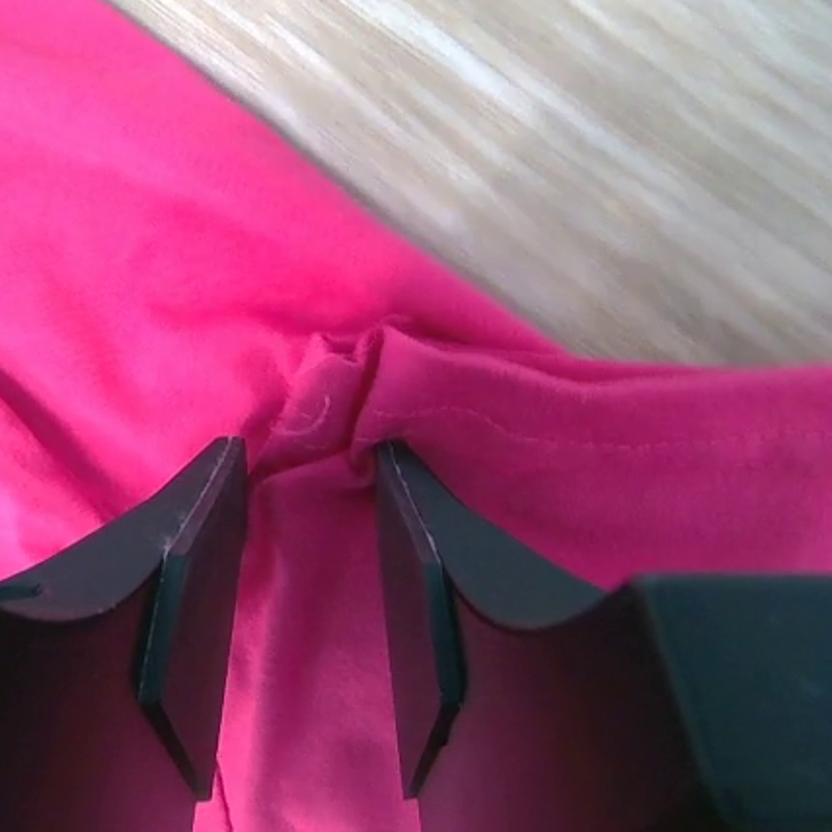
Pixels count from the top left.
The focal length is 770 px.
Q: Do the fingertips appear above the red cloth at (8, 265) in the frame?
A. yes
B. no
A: B.
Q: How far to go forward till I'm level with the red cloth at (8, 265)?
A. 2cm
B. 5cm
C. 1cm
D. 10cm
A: B.
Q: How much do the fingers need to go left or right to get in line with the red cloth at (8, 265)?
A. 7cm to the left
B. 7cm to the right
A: A.
